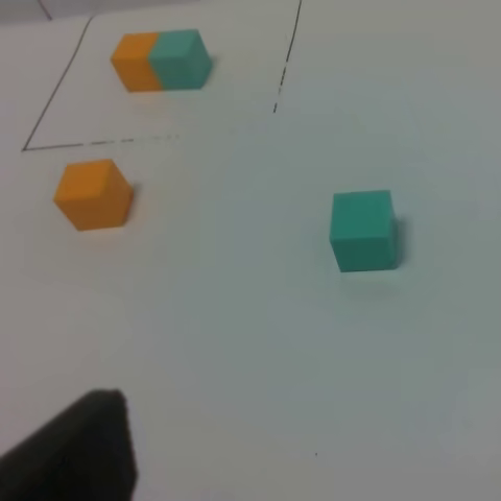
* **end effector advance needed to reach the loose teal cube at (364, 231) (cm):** 28.2
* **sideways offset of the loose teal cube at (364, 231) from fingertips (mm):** right by 18
